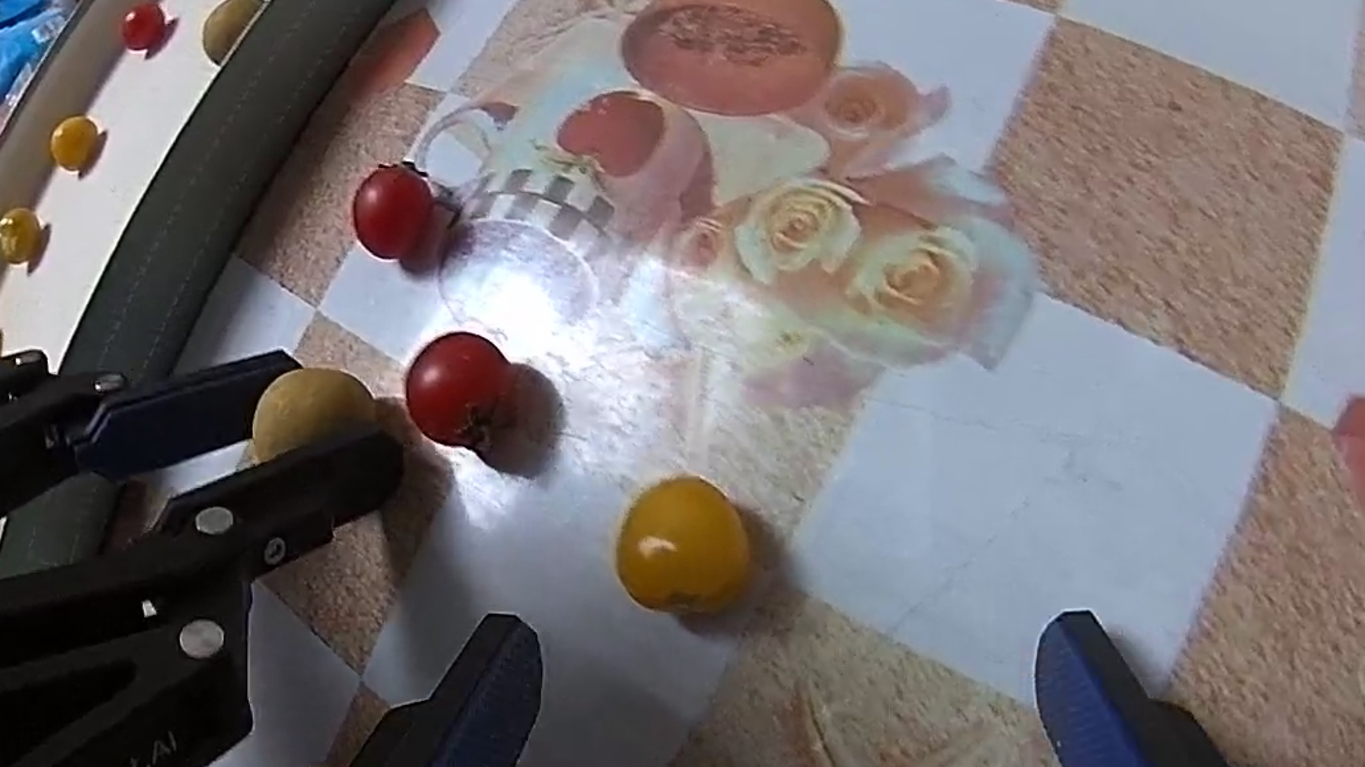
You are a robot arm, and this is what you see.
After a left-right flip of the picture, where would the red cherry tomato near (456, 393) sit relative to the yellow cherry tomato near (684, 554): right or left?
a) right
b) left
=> a) right
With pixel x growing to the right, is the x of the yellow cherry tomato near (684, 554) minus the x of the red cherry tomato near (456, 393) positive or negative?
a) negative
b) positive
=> b) positive
